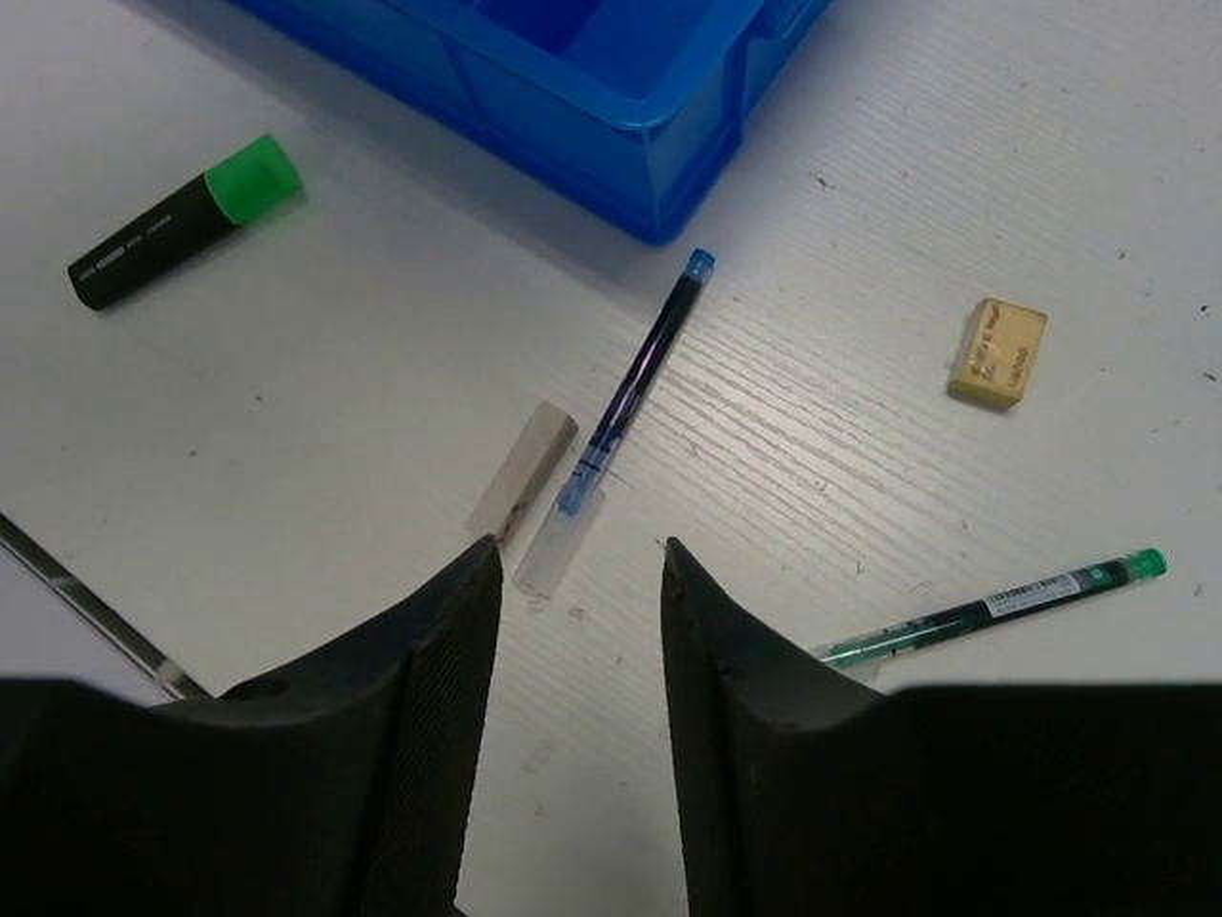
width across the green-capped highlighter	2.4 cm
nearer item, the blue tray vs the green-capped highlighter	the blue tray
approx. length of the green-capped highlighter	10.7 cm
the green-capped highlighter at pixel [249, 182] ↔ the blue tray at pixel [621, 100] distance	18.0 cm
